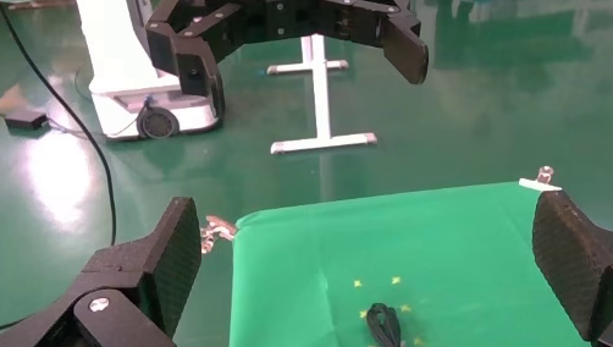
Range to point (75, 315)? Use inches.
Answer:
3.9 in
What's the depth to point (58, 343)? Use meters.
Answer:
0.098 m
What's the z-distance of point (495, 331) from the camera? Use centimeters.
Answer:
70.2 cm
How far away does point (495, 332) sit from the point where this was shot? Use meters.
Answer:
0.702 m
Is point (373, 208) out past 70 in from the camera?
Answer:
Nope
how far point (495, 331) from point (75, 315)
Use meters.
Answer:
0.698 m
